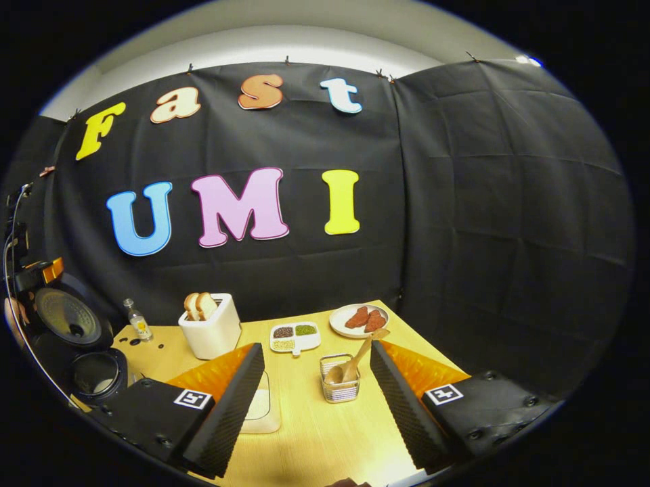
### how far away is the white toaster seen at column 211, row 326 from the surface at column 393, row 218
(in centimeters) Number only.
93.8

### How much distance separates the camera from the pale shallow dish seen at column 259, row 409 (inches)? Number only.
12.3

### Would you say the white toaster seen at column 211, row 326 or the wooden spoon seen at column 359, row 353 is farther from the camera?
white toaster

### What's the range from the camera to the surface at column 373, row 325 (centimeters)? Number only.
62.7

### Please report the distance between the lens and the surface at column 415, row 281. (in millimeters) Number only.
1046

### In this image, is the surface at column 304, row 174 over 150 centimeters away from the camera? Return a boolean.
false

